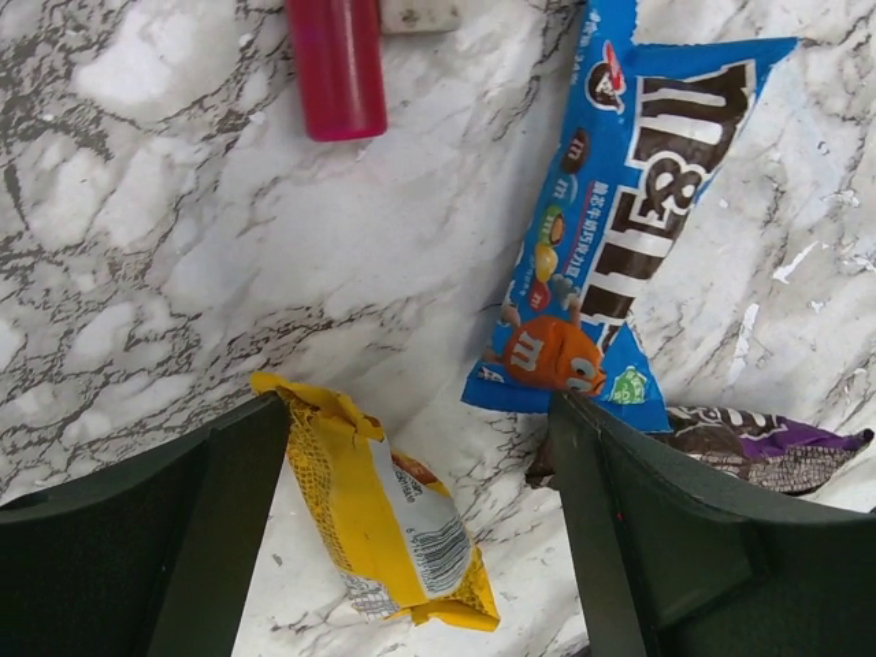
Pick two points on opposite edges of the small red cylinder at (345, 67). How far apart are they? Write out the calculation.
Actual size ≈ 1.9 cm
Edges: (297, 72), (380, 65)
Size in the image = √((380 − 297)² + (72 − 65)²) = 83 px
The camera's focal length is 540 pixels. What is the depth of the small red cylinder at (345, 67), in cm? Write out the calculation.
Depth = focal length × actual size ÷ size in the image = 540 × 1.9 ÷ 83 = 12.4 cm
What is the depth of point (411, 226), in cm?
15.7
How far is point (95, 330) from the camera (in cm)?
14.6
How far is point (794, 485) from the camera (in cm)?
19.6
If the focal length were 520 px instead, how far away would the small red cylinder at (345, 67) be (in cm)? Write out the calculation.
Depth = focal length × actual size ÷ size in the image = 520 × 1.9 ÷ 83 = 11.9 cm
